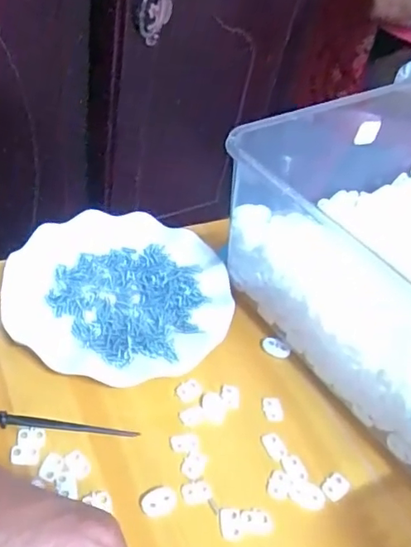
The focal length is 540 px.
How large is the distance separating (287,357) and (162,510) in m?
0.164

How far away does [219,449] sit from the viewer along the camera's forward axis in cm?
37.4

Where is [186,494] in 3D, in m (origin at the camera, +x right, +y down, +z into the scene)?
(-0.014, 0.144, 0.347)

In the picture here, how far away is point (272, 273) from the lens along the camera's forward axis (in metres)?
0.422

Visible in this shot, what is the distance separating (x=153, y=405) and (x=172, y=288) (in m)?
0.110

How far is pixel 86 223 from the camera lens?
48.6cm

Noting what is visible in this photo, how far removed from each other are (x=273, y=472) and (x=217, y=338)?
0.348ft

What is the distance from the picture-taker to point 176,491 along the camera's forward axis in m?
0.347

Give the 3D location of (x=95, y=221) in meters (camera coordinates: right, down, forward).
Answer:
(-0.103, -0.047, 0.490)

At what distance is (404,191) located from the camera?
560mm

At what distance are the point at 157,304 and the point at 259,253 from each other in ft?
0.308

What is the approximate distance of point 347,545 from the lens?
0.345 metres

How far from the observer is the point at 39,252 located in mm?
452

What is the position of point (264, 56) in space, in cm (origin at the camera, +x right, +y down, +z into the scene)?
(9.0, -35.9, 94.7)

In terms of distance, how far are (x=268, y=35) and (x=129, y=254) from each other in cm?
58.5

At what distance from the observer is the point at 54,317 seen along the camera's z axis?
421 millimetres

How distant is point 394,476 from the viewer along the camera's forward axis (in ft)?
1.273

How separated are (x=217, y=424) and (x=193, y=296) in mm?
110
